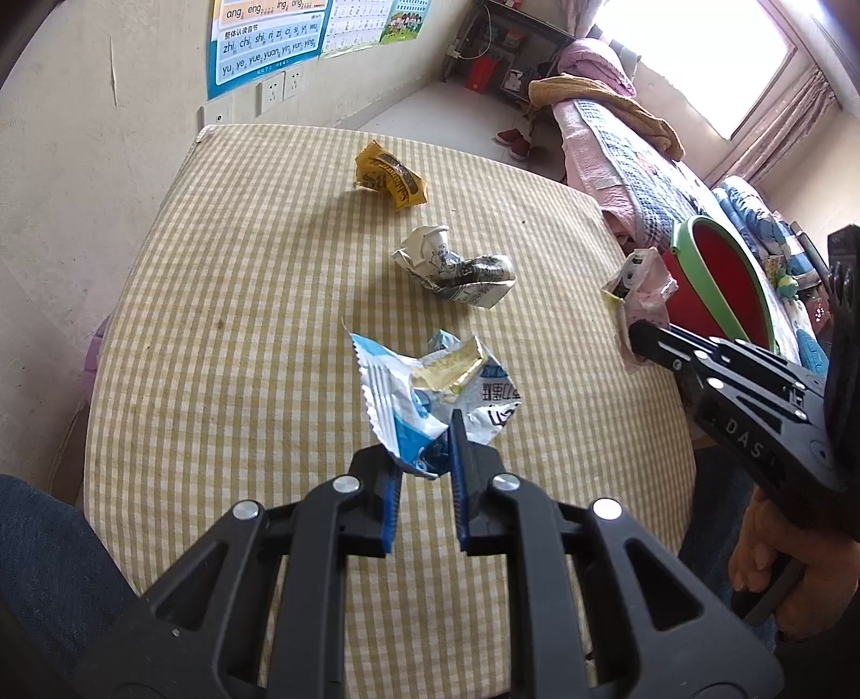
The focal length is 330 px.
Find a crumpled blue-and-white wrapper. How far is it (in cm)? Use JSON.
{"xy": [430, 397], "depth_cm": 10.8}
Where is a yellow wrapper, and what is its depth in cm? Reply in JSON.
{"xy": [389, 176], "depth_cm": 25.2}
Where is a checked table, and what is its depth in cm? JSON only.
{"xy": [215, 323], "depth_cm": 18.4}
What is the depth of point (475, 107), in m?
1.625
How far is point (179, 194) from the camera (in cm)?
21.7
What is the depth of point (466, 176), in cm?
35.0
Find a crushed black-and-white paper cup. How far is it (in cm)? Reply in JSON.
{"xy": [457, 269], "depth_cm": 22.1}
